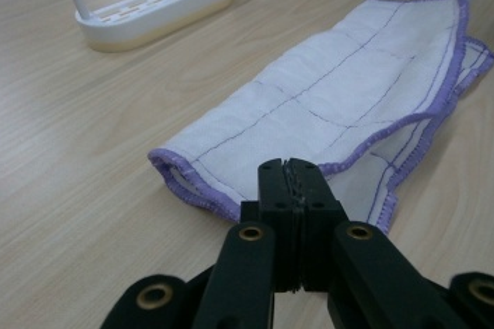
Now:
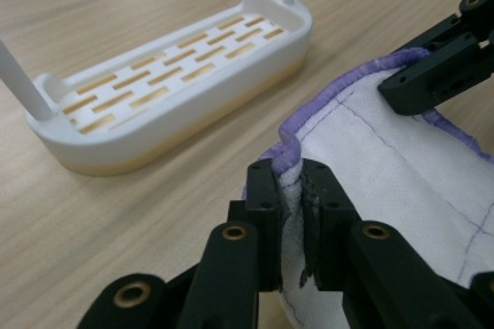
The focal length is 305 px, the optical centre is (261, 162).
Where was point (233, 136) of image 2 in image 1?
[184, 34]
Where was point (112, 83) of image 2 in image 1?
[117, 12]
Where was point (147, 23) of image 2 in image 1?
out of view
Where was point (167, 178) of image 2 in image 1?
[148, 51]
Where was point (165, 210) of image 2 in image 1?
[147, 61]
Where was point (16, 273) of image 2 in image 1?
[74, 83]
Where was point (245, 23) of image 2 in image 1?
out of view
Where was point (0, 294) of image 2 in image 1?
[68, 89]
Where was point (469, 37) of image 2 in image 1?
moved
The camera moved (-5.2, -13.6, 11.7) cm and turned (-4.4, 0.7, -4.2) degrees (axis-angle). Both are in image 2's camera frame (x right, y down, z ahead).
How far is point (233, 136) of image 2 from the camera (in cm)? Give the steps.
Same point in image 1: (184, 34)
Lens distortion: small
Corrected for the turn = (184, 34) rotated by (4.4, -0.7, 4.2) degrees = (188, -1)
Parallax in y = -1 - 136 = -137 px
Pixels from centre = -1 - 162 = -163 px
Depth = (focal length * move down - pixels from centre * move ahead) / parallax = (305 * (-13.6) - (-163) * 11.7) / (-137) = (-4148 - (-1907.1)) / (-137) = -2240.9 / (-137) = 16.4 cm
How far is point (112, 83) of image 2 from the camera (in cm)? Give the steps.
Same point in image 1: (117, 12)
Lens distortion: small
Corrected for the turn = (117, 12) rotated by (4.4, -0.7, 4.2) degrees = (119, -30)
Parallax in y = -30 - 83 = -113 px
Pixels from centre = -30 - 162 = -192 px
Depth = (focal length * move down - pixels from centre * move ahead) / parallax = (305 * (-13.6) - (-192) * 11.7) / (-113) = (-4148 - (-2246.4)) / (-113) = -1901.6 / (-113) = 16.8 cm
